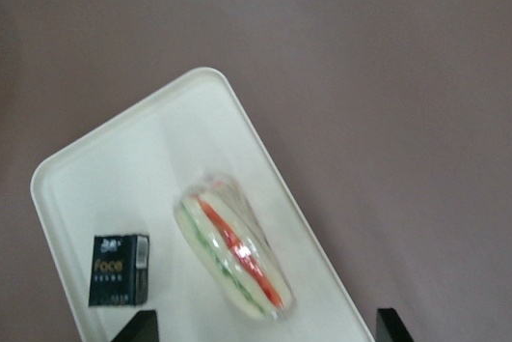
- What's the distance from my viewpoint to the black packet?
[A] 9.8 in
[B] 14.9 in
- B
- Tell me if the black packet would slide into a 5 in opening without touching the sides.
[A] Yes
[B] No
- A
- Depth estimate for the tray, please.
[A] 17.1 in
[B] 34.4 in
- A
